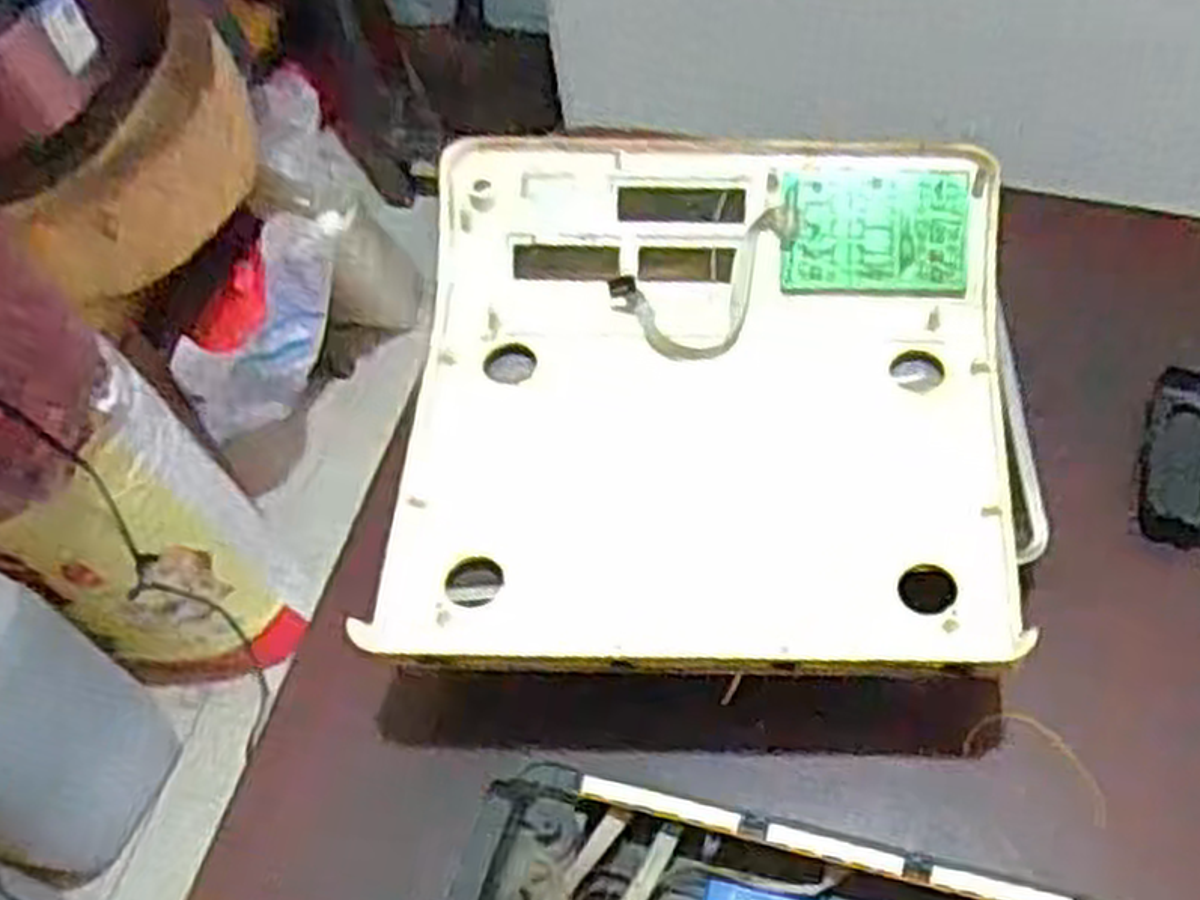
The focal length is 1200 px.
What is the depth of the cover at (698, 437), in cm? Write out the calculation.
Endpoints: (390, 519), (1049, 519)
Actual span ~ 37.3 cm
Span in the image = 1049 - 390 = 659 px
Depth = focal length * actual span / span in the image = 1200 * 37.3 / 659 = 67.9 cm
